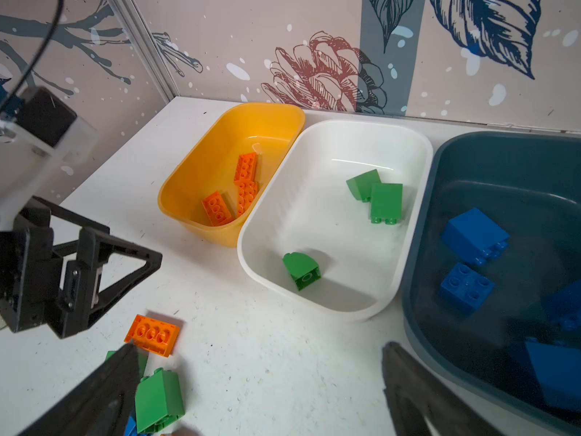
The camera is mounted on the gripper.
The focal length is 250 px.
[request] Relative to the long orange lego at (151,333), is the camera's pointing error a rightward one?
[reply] Yes
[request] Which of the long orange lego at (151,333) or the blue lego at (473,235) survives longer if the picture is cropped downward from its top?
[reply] The long orange lego
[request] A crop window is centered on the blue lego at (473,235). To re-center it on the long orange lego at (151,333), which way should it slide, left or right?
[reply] Left
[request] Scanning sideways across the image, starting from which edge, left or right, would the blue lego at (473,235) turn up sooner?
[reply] Right
